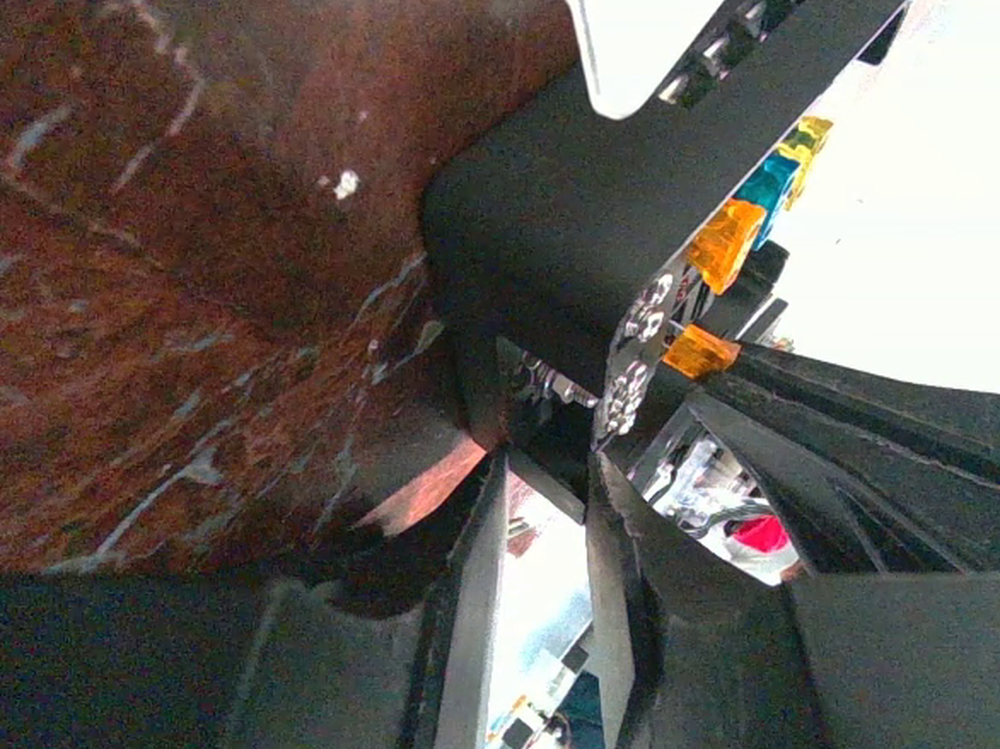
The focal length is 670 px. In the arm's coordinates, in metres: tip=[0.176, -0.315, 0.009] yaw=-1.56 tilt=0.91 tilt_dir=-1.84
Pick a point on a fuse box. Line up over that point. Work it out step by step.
Fuse box: at (546, 222)
Spot straight below the gripper: (520, 457)
Gap right in the picture ~ 0.005 m
Gap up in the picture ~ 0.078 m
Picture right, in the arm's axes = (cos(yaw), sin(yaw)) = (cos(-1.56), sin(-1.56)) = (0.011, -1.000)
Picture up, in the arm's axes = (-sin(yaw), cos(yaw)) = (1.000, 0.011)
Move = gap right * picture right + gap up * picture up = 0.005 * (0.011, -1.000) + 0.078 * (1.000, 0.011) = (0.078, -0.004) m
New position = tip + move = (0.176, -0.315) + (0.078, -0.004) = (0.254, -0.319) m
Distance to move = sqrt(0.078**2 + (-0.004)**2) = 0.078 m
Lined up already (within 0.02 m)? 0.078 >= 0.02, so no
